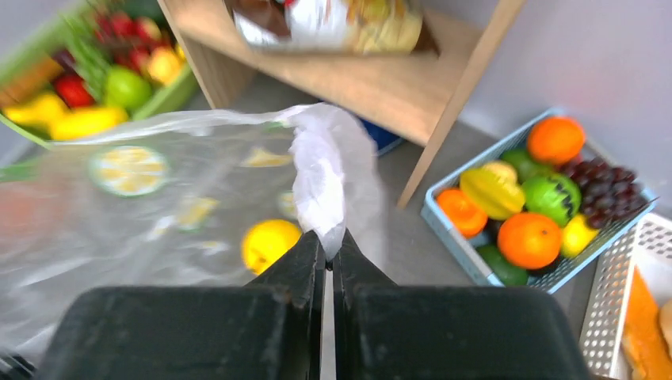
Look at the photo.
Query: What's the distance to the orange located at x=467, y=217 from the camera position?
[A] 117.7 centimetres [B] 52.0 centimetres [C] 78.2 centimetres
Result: [B]
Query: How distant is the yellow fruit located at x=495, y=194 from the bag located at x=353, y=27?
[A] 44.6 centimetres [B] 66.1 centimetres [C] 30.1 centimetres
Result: [C]
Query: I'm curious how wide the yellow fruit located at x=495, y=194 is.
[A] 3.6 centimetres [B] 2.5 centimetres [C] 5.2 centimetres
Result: [C]
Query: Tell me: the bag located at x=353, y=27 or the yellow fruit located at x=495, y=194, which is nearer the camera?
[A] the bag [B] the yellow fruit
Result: [A]
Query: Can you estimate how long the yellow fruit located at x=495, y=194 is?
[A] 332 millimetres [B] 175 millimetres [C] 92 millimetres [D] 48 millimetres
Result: [C]
